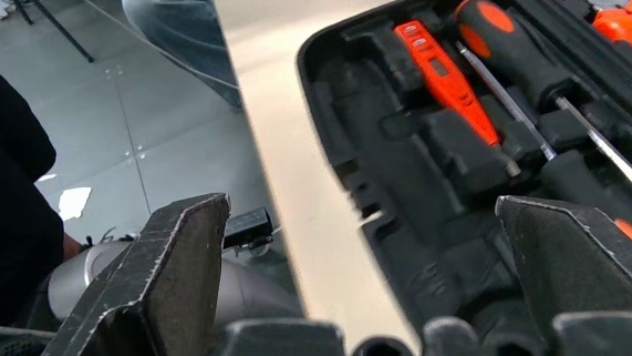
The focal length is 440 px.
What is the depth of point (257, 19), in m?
0.330
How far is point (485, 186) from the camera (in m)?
0.200
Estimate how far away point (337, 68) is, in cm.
26.8
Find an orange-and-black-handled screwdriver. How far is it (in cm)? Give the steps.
Position in the image: (445, 81)
Edges: (435, 97), (463, 75)
Apparent size = √((463 - 435)² + (97 - 75)²) = 36 px
Actual size ≈ 1.9 cm
Distance = focal length · actual size / apparent size = 440 · 1.9 / 36 = 23.2 cm
